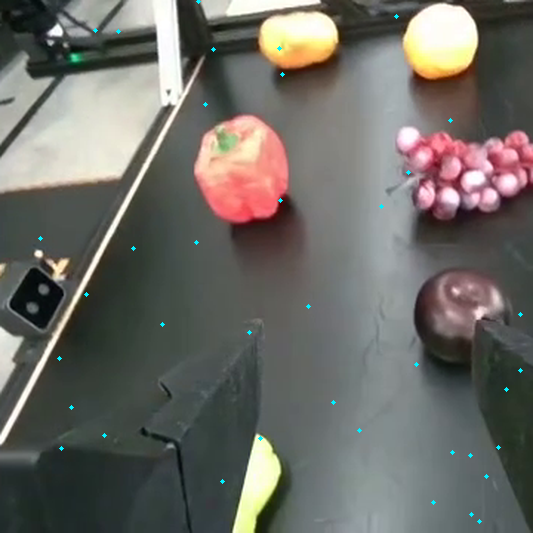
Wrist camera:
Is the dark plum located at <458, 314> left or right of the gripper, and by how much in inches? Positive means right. 2.5
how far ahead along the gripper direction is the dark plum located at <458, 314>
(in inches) 6.2
